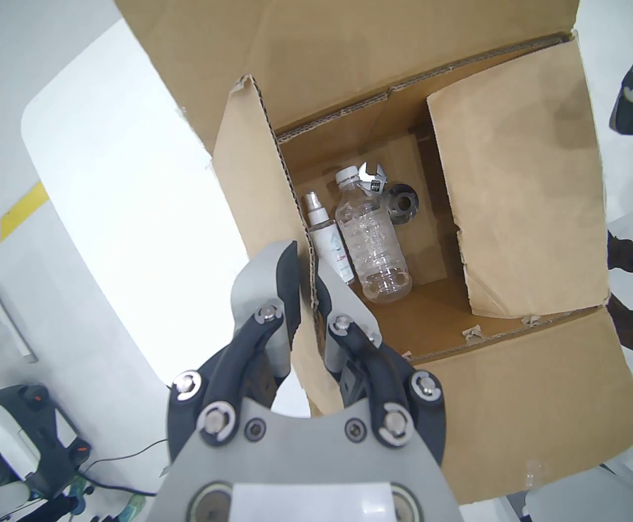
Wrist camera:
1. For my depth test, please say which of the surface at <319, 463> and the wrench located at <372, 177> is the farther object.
The wrench located at <372, 177>
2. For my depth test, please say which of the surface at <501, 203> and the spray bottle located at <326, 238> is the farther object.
The spray bottle located at <326, 238>
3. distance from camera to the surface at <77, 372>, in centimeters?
Approximately 128.2 cm
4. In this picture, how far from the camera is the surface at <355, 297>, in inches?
Approximately 4.3 in
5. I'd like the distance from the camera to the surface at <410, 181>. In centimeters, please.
Approximately 31.9 cm
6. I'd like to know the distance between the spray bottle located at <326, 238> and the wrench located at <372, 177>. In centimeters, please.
Approximately 9.9 cm
